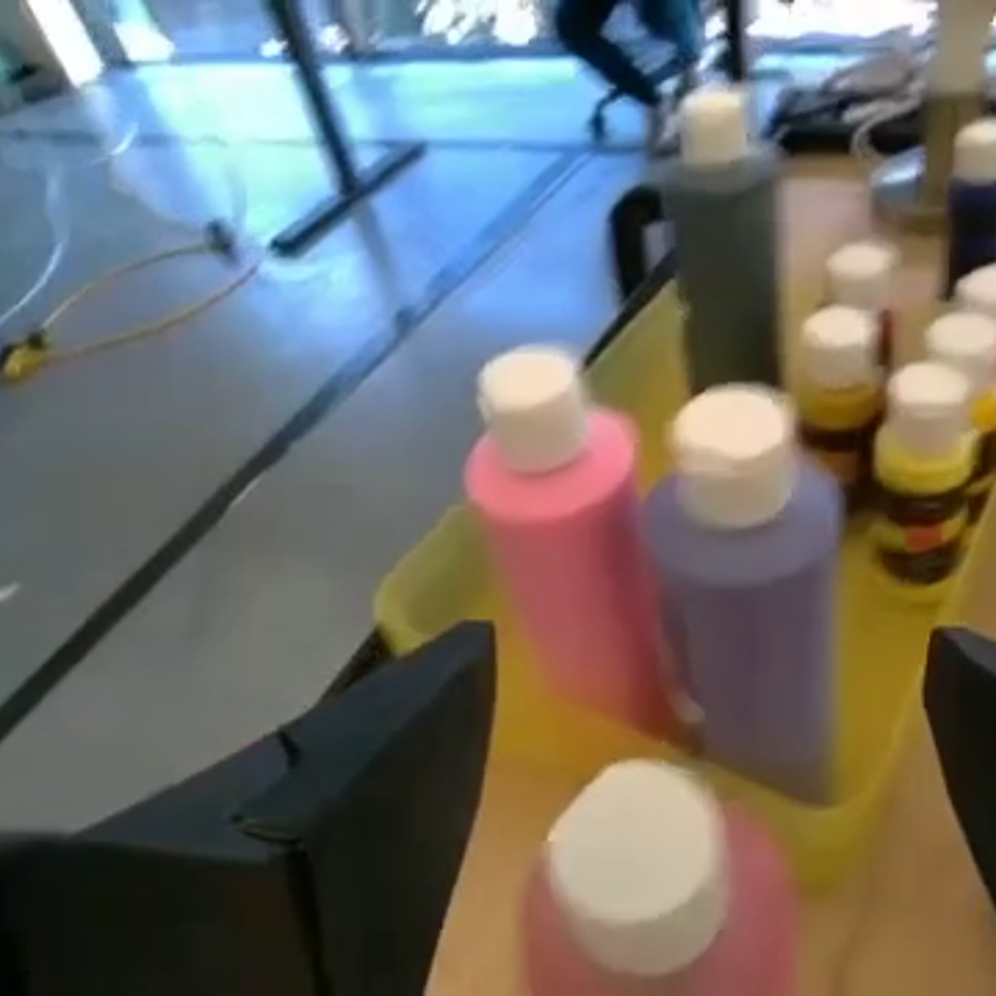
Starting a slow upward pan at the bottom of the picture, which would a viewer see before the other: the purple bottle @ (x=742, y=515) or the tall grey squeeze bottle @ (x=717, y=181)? the purple bottle
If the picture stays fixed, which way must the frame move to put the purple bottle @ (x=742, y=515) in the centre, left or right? right
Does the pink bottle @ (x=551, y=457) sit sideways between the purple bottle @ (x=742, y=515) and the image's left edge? yes
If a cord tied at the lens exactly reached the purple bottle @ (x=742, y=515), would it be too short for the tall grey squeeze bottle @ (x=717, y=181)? yes
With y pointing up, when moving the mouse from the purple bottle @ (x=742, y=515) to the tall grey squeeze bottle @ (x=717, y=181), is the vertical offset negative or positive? positive
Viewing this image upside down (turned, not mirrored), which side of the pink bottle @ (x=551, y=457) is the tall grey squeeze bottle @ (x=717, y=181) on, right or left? left
